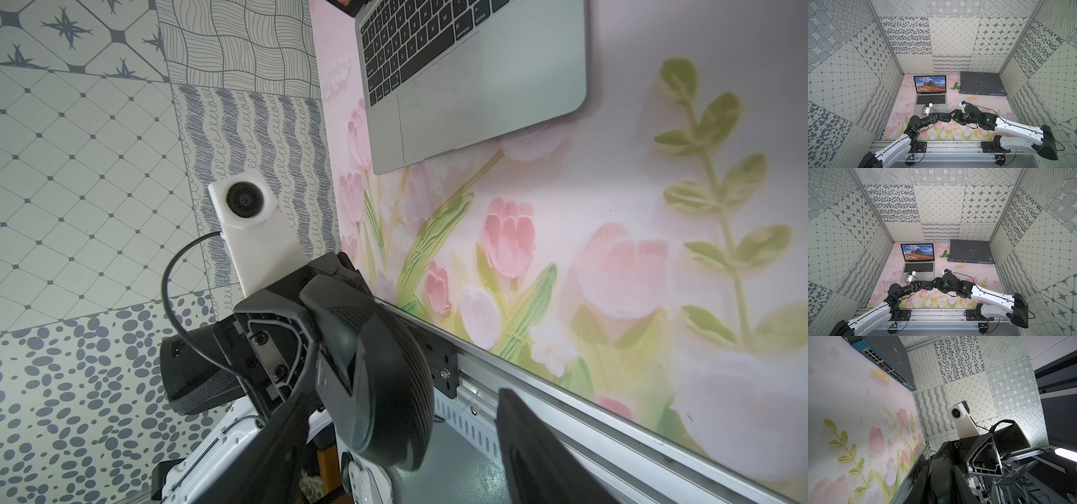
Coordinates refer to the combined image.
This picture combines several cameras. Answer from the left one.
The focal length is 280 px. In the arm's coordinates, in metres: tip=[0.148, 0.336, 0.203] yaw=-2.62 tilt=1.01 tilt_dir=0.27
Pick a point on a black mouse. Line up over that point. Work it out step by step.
Black mouse: at (384, 383)
Going straight down, the gripper lands at: (401, 406)
Offset right in the image ~ -0.004 m
Offset up in the image ~ 0.008 m
Image right, in the arm's axes = (cos(yaw), sin(yaw)) = (cos(-2.62), sin(-2.62)) = (-0.867, -0.498)
Image up, in the arm's axes = (-sin(yaw), cos(yaw)) = (0.498, -0.867)
Move = offset right * image right + offset up * image up = -0.004 * (-0.867, -0.498) + 0.008 * (0.498, -0.867) = (0.007, -0.005) m
New position = tip + move = (0.148, 0.336) + (0.007, -0.005) = (0.155, 0.331) m
Length of the move = sqrt(0.007**2 + (-0.005)**2) = 0.009 m
Already lined up (within 0.02 m)? 0.009 < 0.02, so yes
